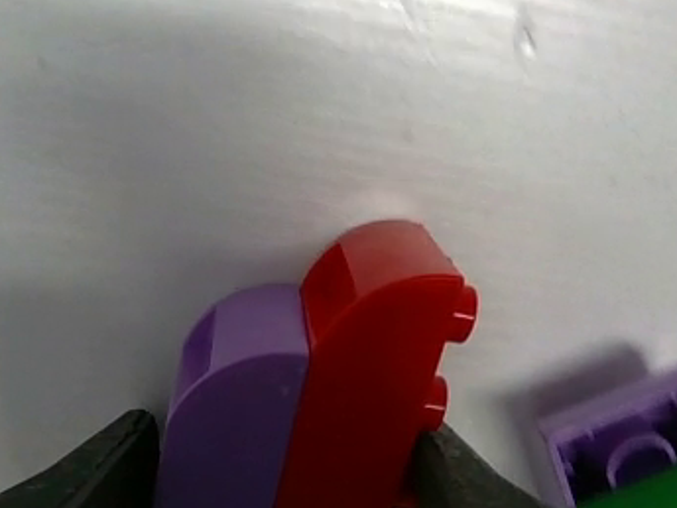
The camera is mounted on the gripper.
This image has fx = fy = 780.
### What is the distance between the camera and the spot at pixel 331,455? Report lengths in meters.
0.120

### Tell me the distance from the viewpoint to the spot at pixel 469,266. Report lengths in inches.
5.8

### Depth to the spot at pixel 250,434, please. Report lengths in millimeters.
117

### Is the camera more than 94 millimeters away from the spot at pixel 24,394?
Yes

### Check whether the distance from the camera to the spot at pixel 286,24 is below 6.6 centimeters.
No

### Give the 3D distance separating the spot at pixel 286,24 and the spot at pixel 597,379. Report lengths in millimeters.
93

